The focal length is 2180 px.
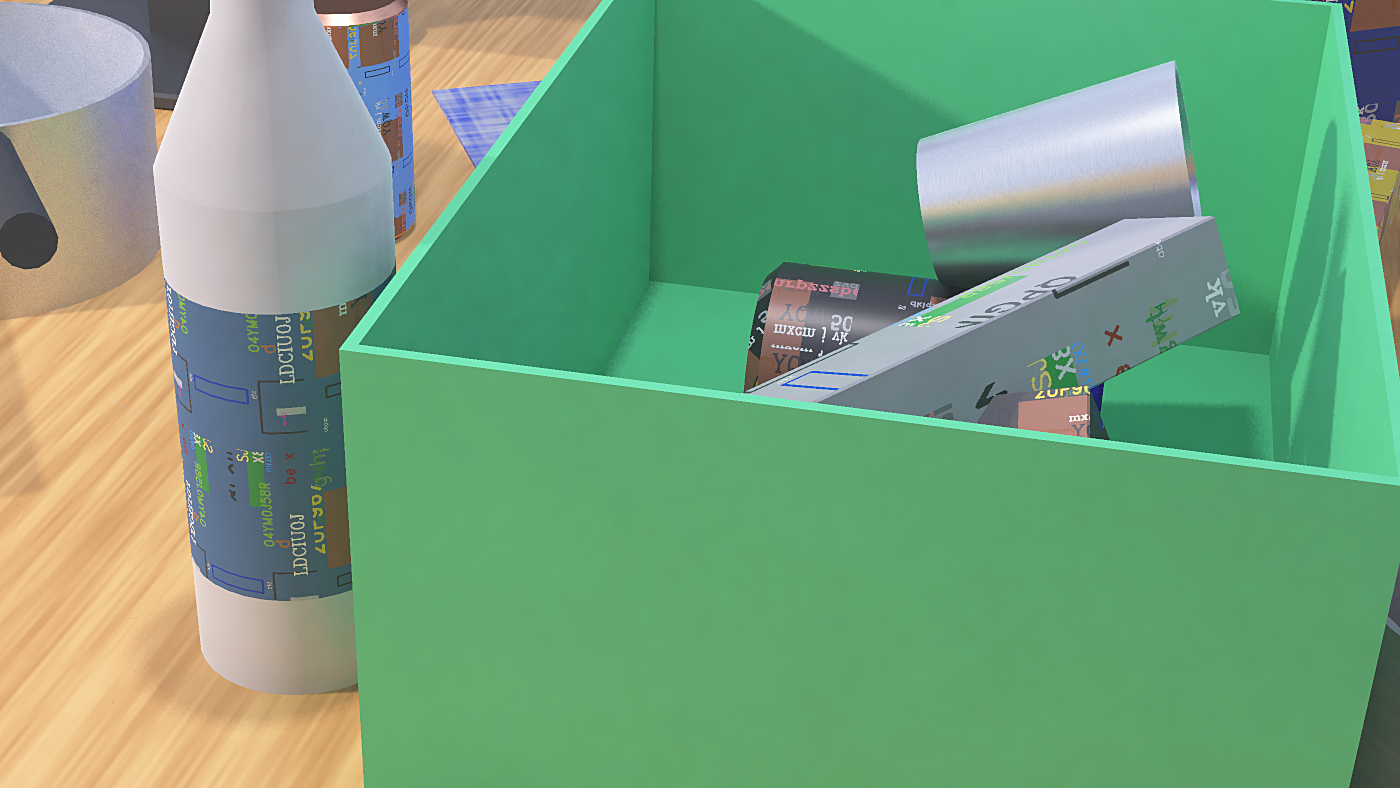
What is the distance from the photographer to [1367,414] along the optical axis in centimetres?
65.6

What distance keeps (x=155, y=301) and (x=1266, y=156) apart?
0.512 metres

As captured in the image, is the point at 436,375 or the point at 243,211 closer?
the point at 436,375

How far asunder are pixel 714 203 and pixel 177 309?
36.5 cm

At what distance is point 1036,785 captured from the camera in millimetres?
650

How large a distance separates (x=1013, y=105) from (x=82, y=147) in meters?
0.419

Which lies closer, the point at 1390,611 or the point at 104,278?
the point at 1390,611

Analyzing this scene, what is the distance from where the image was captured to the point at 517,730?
2.233ft

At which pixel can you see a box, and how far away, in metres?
[1035, 326], 0.702 metres

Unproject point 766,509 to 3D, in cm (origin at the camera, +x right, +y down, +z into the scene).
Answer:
(1.9, 3.3, 62.3)

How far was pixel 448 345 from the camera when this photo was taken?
0.722 metres

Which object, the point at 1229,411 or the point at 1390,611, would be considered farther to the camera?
the point at 1229,411

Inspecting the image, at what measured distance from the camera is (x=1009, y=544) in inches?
24.09

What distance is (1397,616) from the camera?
737mm

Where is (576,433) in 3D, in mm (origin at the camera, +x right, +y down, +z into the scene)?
(-35, 11, 624)

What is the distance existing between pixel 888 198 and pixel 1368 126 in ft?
1.026

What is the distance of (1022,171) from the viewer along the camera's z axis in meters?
0.817

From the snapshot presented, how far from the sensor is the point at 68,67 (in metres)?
1.105
